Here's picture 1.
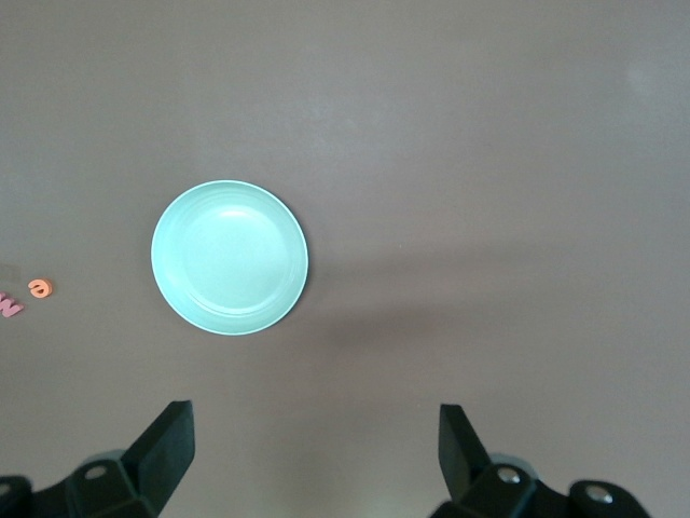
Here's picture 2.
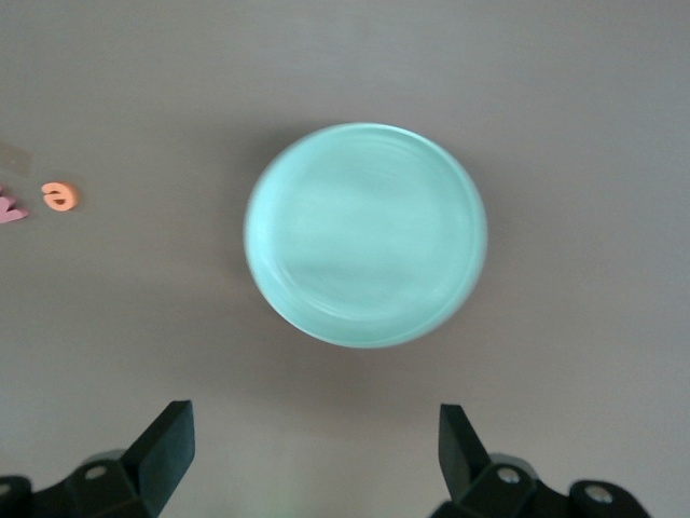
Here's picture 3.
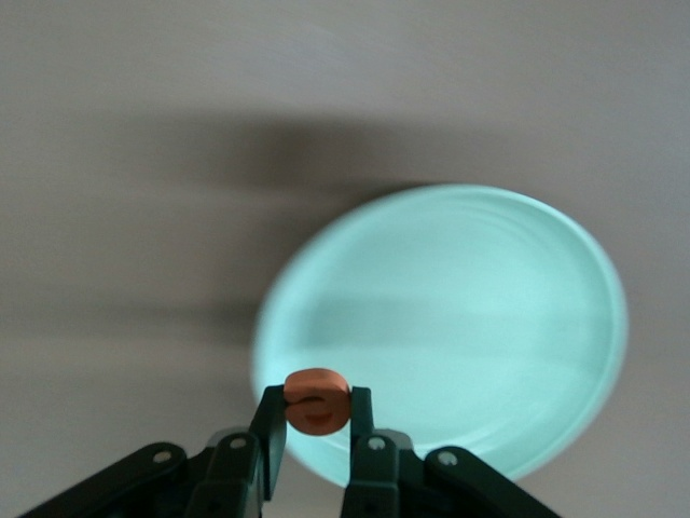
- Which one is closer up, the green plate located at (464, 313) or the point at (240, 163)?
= point at (240, 163)
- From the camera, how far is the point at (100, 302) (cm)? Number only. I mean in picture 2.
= 40.5
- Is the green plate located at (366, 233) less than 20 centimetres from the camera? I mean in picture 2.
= no
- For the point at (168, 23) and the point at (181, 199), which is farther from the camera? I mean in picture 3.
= point at (181, 199)
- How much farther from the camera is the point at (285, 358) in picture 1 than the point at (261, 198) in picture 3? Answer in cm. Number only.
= 36.1
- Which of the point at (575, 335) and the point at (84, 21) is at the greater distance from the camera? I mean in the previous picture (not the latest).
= point at (575, 335)
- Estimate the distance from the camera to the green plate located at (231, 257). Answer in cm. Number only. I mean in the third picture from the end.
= 54.6
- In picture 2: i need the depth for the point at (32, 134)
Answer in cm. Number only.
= 34.7
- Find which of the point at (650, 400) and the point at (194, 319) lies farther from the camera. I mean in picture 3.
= point at (650, 400)
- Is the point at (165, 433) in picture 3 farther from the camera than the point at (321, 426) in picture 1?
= no
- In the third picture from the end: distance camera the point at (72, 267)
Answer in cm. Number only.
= 55.7
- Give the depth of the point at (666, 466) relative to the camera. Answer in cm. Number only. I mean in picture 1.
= 58.9
